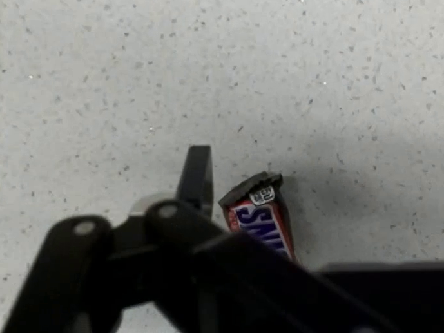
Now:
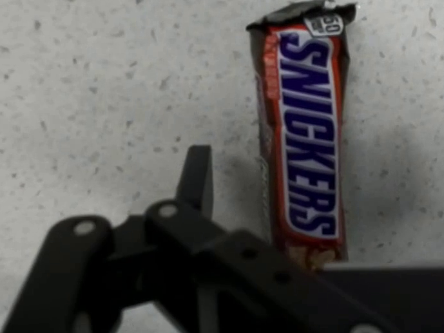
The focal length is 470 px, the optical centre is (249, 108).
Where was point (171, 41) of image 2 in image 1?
hidden
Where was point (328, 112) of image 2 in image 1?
[281, 247]
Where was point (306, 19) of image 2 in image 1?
[250, 195]
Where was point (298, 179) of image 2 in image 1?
hidden
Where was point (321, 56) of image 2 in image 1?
[266, 214]
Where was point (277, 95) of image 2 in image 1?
hidden
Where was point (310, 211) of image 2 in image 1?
hidden
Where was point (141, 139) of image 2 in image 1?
hidden
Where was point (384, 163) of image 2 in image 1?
[339, 259]
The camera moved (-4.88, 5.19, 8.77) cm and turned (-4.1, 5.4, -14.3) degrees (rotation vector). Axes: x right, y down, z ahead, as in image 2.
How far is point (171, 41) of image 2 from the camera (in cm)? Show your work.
In image 1: hidden, so can't triangulate
Depth ~ 16.9 cm
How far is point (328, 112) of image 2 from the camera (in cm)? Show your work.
In image 1: (281, 247)
Lens distortion: small
Without the rotation = (281, 247) rotated by (4.1, -5.4, 14.3) degrees = (206, 210)
Shift in x = 206 - 328 = -122 px
Pixels from centre = 206 - 249 = -43 px
Depth = (focal length * move right - pixels from centre * move ahead) / shift = (470 * (-4.88) - (-43) * 8.77) / (-122) = (-2293.6 - (-377.11)) / (-122) = -1916.49 / (-122) = 15.7 cm
